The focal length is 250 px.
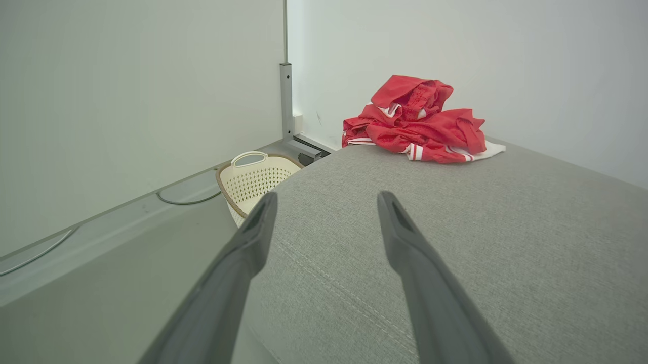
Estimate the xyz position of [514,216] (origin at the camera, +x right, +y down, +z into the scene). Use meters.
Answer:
(0.211, 0.025, 0.266)

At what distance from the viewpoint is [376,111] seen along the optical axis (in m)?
0.412

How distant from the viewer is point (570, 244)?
9.15 inches

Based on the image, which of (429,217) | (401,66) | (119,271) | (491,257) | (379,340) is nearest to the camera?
(379,340)

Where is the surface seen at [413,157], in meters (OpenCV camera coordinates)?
(0.132, -0.053, 0.359)

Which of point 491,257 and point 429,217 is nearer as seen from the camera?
point 491,257

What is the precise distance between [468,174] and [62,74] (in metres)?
0.762

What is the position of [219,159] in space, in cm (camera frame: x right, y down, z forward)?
(-34.7, -11.3, 81.5)

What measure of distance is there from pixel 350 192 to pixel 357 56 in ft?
2.177

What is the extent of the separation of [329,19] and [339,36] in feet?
0.216

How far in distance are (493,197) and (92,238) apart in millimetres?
899

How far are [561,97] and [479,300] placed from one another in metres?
0.596

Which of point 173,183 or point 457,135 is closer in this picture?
point 457,135

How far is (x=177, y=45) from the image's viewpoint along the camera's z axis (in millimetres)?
598

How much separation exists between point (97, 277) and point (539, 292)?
79.2cm

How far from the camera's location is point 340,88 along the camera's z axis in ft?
2.897

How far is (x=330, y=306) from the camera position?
0.212 meters

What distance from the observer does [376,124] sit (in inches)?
15.84

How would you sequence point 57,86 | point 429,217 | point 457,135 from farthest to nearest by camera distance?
1. point 57,86
2. point 457,135
3. point 429,217

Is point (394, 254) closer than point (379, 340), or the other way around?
point (394, 254)

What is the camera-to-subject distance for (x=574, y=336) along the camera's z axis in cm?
17.3

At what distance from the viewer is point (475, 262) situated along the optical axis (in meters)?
0.225

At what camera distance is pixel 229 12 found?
656 mm
